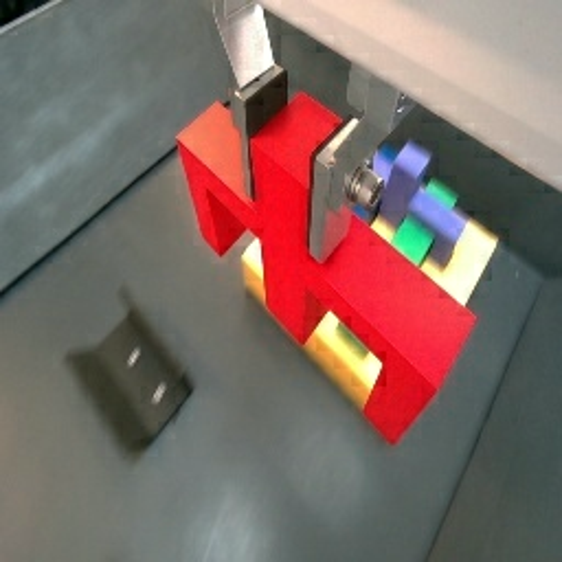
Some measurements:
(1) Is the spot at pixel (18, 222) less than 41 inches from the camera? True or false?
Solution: true
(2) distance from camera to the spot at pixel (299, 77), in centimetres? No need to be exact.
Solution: 64
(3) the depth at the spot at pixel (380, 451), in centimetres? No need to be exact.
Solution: 38
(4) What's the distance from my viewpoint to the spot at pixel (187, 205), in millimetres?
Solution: 525
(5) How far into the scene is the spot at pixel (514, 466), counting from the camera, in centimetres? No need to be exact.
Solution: 34
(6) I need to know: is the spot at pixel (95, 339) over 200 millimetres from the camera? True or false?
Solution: true
